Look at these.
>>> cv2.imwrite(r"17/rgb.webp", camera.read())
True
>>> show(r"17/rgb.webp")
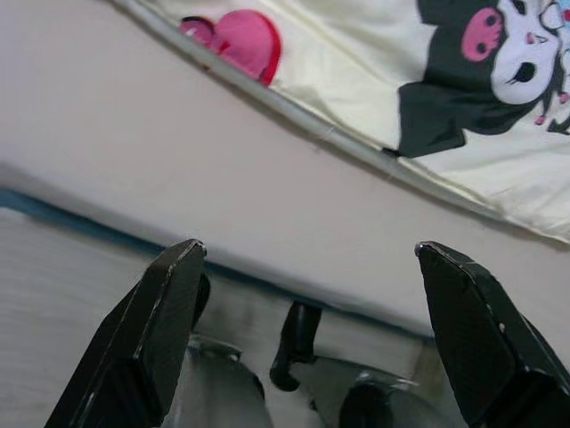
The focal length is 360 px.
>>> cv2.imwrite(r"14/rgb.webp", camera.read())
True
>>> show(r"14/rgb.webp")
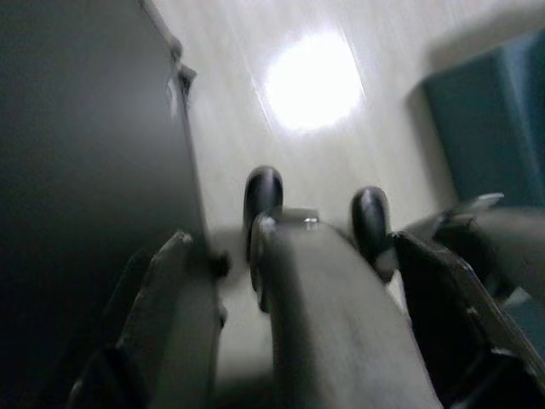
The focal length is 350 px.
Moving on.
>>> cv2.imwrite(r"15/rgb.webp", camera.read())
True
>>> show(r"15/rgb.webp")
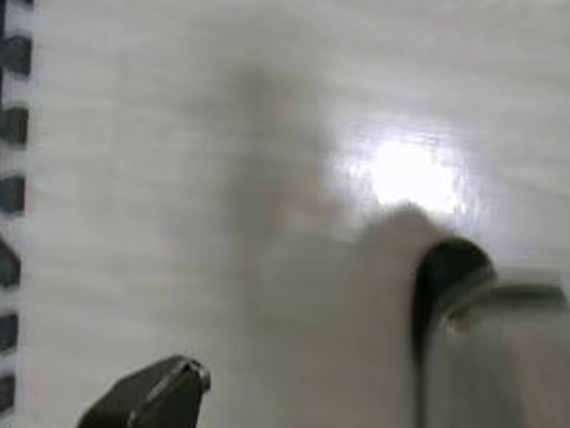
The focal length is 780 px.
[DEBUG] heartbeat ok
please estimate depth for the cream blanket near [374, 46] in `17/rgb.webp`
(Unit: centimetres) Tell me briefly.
I'd estimate 28.1 centimeters.

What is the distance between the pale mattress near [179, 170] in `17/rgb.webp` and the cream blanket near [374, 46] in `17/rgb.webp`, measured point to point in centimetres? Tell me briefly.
~18.0 centimeters

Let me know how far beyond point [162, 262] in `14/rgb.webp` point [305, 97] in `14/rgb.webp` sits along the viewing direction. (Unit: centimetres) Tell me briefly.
I'd say 51.9 centimeters.

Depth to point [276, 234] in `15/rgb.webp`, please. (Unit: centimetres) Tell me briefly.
Maybe 61.5 centimeters.

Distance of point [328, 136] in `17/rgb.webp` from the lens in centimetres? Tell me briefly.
30.5 centimeters.

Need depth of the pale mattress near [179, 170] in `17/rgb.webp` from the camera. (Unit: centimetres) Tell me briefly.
28.4 centimeters from the camera.

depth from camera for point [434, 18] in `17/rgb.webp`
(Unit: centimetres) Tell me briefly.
The depth is 28.4 centimeters.

